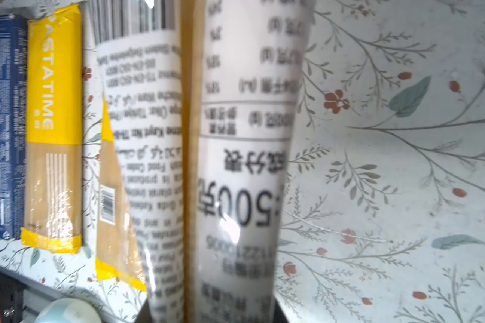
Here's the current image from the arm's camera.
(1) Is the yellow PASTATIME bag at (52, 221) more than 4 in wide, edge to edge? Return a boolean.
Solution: False
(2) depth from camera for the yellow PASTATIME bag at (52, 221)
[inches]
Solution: 11.9
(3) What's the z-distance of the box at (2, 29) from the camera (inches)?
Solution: 12.2
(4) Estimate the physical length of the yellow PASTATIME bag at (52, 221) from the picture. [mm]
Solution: 263
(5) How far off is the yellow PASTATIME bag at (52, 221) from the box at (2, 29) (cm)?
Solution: 22.9
